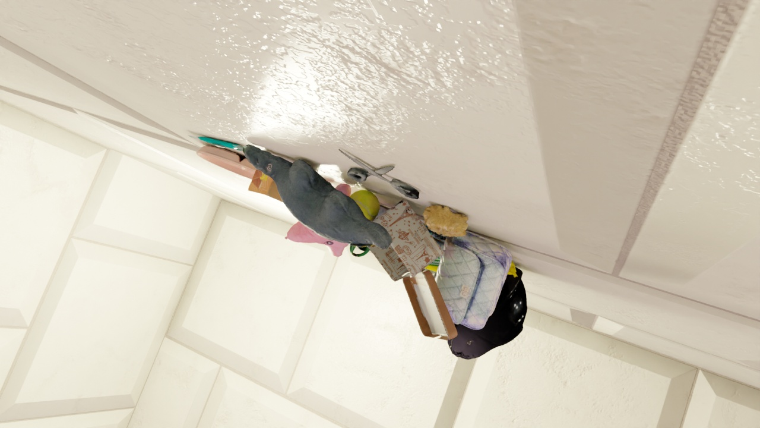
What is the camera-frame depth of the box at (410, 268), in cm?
105.9
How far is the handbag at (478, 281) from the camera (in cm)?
110.2
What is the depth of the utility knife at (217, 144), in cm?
113.8
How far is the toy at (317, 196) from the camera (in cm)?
99.9
